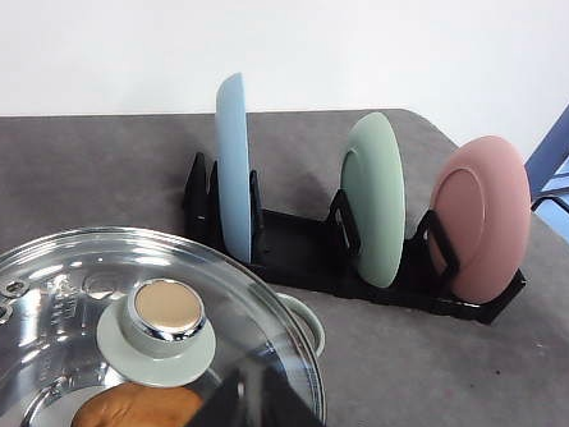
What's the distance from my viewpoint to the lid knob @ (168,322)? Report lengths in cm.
Around 31.9 cm
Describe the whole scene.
A black rack on a grey tabletop holds a blue, a green and a pink plate. In front of it on the left is a transparent lid with a metal rim and a round knob, with an orange-brown object visible through it. A plain white wall is behind the table.
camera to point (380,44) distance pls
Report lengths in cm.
Around 102.7 cm
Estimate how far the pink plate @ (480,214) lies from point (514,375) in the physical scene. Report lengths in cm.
Around 20.1 cm
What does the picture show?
A clear lid with a pale green and tan knob is in the foreground, with three coloured plates in a black rack behind it on a grey surface.
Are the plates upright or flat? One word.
Upright
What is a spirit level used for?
It is used to check whether a surface is perfectly horizontal or vertical.
